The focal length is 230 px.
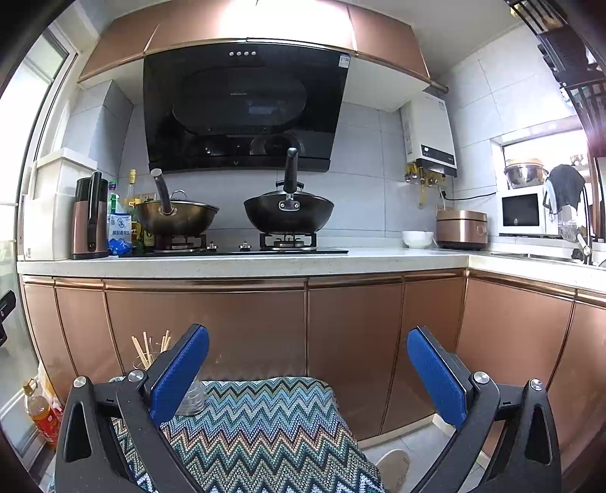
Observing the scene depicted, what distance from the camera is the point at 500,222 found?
964mm

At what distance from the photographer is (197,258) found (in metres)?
0.528

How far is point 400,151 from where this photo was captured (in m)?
1.240

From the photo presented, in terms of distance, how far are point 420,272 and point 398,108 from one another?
3.562 ft

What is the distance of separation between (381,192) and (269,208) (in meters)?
0.776

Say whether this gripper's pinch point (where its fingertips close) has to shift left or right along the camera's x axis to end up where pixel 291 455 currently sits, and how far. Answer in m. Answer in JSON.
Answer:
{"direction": "left", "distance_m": 0.033}

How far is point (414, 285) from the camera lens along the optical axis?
2.179 ft

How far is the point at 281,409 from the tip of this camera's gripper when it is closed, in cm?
44.3

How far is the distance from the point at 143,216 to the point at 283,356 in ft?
2.122

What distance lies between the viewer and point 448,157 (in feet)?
3.802

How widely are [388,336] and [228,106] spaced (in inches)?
38.90

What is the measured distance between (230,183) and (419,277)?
921 mm

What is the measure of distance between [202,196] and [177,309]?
2.299 feet

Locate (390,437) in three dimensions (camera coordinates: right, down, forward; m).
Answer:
(0.352, 0.767, 0.742)

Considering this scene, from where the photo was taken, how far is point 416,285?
0.666m

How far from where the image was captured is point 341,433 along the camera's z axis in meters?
0.373

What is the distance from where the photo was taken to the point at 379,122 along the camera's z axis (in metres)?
1.194

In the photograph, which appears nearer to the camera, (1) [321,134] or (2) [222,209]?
(1) [321,134]

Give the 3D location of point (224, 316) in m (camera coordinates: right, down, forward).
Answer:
(-0.208, 0.144, 0.541)

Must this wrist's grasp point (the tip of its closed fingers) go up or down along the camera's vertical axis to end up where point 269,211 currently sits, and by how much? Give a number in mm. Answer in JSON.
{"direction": "up", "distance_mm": 184}

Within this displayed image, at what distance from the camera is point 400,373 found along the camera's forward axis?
0.693 m

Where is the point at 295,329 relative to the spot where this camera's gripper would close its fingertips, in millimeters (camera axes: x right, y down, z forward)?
(-34, 147, 459)

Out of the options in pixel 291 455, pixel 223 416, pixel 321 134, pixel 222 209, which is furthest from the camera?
pixel 222 209

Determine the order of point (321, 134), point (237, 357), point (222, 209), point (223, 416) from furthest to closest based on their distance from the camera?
point (222, 209)
point (321, 134)
point (237, 357)
point (223, 416)

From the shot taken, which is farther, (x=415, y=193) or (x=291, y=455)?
(x=415, y=193)

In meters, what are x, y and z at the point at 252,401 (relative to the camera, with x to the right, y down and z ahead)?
(-0.134, 0.339, 0.471)

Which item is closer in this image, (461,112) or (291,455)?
(291,455)
